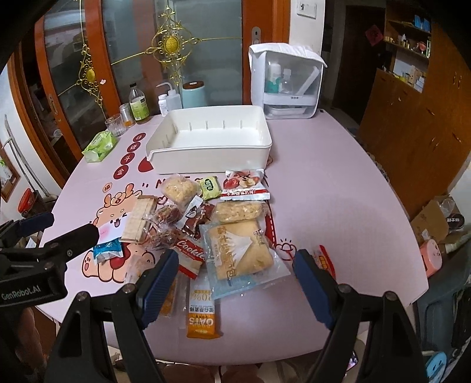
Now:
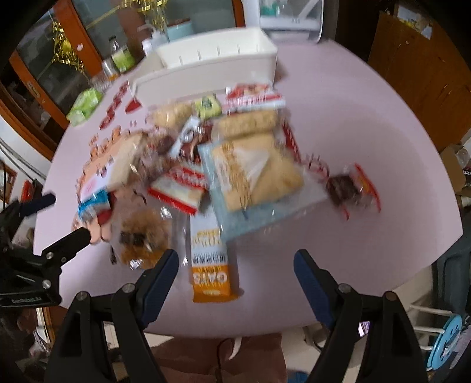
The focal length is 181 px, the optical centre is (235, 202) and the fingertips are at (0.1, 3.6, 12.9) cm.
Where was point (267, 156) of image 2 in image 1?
[249, 243]
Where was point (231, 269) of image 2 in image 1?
[216, 317]
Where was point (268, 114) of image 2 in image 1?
[254, 208]
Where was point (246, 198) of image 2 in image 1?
[231, 271]
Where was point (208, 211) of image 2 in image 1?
[204, 277]
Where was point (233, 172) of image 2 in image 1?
[224, 251]
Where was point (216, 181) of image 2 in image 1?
[211, 256]
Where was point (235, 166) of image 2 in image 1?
[226, 246]
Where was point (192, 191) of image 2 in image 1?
[194, 261]
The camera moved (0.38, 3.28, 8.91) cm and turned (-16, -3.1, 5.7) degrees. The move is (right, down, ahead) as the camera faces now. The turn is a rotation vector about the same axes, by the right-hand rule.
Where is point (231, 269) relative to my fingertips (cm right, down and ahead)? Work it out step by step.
In image 1: (216, 317)
Lens distortion: too large to triangulate
Estimated depth ~ 19.3 cm
Right of the camera ~ -0.5 cm
Down from the camera ~ 7.5 cm
Offset = (right, down, depth) - fingertips = (-0.5, 7.5, 19.3) - (0.1, 3.6, 12.9) = (-0.6, 3.9, 6.4) cm
Between the fingers? no
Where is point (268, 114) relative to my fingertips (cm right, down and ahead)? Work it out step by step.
In image 1: (254, 208)
Lens distortion: too large to triangulate
Estimated depth ~ 21.5 cm
Right of the camera ~ 4.3 cm
Down from the camera ~ -11.6 cm
Offset = (right, down, depth) - fingertips = (4.3, -11.6, 21.5) - (0.1, 3.6, 12.9) = (4.2, -15.2, 8.6) cm
Between the fingers? no
